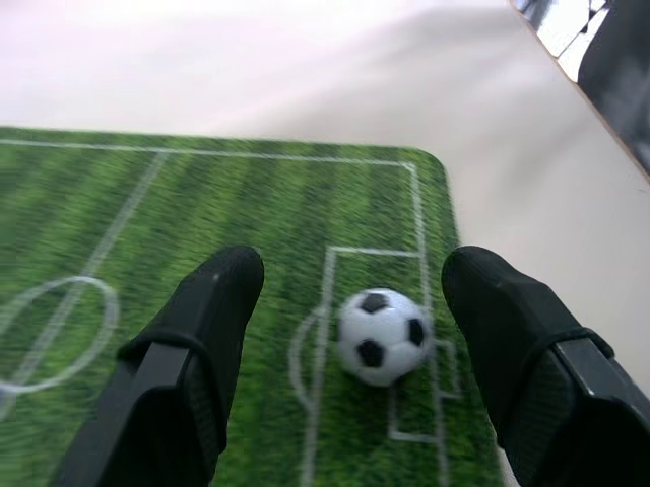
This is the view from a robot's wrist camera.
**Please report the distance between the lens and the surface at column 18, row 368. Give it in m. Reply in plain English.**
From the lens, the surface at column 18, row 368 is about 0.108 m away.

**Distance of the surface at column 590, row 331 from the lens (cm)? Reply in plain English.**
The surface at column 590, row 331 is at a depth of 6.6 cm.

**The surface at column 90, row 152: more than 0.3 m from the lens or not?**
no

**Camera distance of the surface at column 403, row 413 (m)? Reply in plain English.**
In camera coordinates, the surface at column 403, row 413 has a depth of 0.101 m.

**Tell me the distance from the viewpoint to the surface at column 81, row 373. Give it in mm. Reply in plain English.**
The camera is separated from the surface at column 81, row 373 by 107 mm.

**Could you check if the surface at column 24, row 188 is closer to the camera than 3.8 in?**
no

